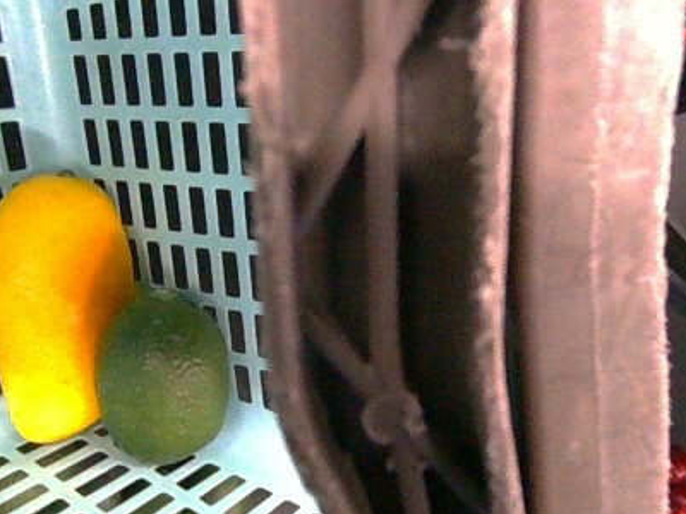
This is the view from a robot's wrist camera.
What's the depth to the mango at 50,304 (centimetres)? It's roughly 29.5 cm from the lens.
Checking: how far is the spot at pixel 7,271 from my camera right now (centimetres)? The spot at pixel 7,271 sits about 29.0 cm away.
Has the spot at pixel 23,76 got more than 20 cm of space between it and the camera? yes
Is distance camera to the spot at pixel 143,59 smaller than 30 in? yes
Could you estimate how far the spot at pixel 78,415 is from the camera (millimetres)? The depth is 309 mm.
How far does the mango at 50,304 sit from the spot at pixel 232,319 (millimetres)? I get 78 mm.
